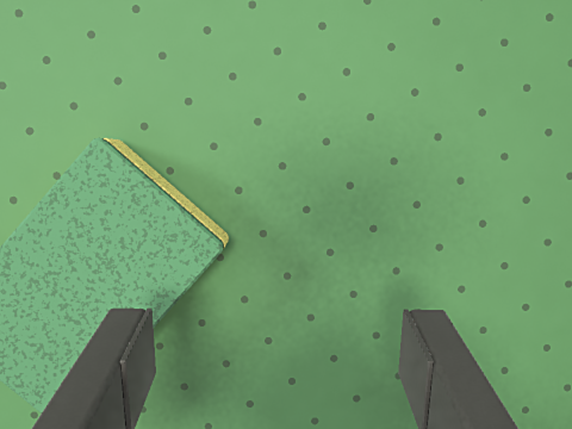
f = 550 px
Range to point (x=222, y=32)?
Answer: 22.8 centimeters
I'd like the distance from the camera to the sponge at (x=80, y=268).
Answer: 21.1 centimeters
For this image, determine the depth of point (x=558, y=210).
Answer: 23.8 centimeters
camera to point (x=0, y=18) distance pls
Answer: 22.6 centimeters
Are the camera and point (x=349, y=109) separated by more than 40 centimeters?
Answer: no
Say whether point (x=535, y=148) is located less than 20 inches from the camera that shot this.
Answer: yes
